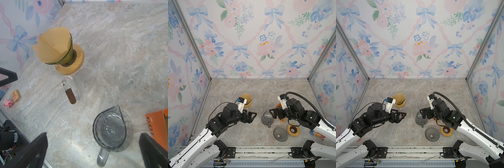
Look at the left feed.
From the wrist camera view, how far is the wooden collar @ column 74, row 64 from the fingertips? about 22.2 centimetres
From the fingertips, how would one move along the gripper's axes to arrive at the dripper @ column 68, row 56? 6.2 centimetres to the left / 3.1 centimetres up / 19.1 centimetres forward
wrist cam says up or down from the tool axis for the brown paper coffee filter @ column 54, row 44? up
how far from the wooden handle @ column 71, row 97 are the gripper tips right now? about 23.5 centimetres
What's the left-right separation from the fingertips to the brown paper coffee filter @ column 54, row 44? 10.8 centimetres to the left
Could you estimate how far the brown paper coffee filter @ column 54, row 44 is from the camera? about 27.4 centimetres
